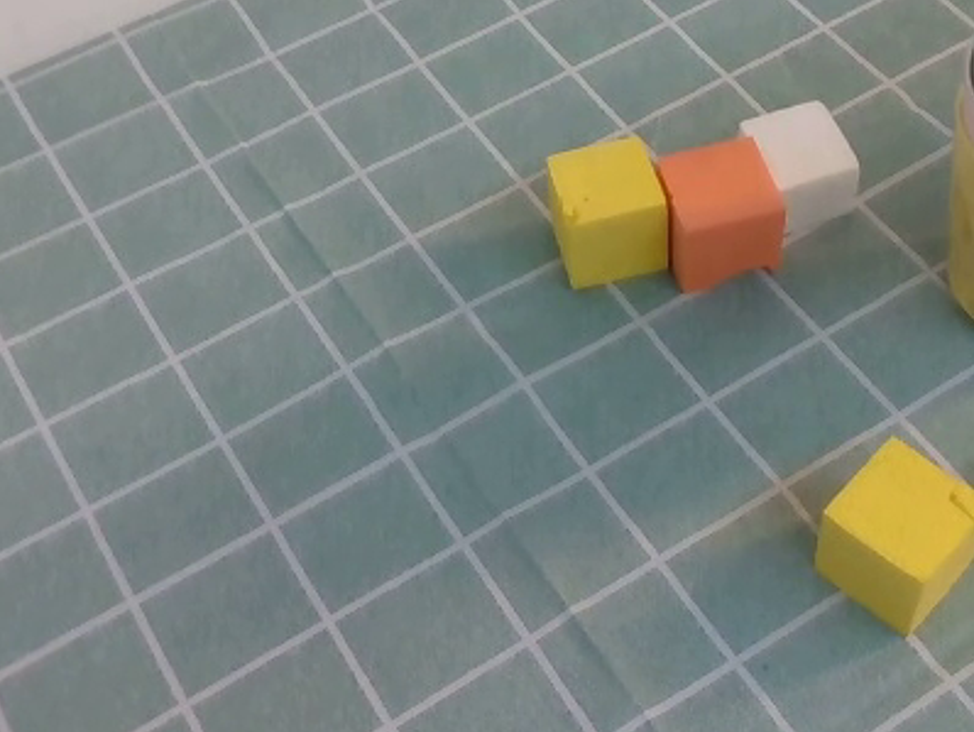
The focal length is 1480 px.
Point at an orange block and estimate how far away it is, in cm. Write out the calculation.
Pixel: (730, 211)
Endpoints: (704, 148), (737, 274)
Span in pixels = √((737 − 704)² + (274 − 148)²) = 130 px
Physical span ≈ 4.5 cm
Distance = focal length × physical span ÷ span in pixels = 1480 × 4.5 ÷ 130 = 51.2 cm
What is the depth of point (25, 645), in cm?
45.8
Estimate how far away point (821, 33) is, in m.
0.603
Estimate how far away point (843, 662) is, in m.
0.439
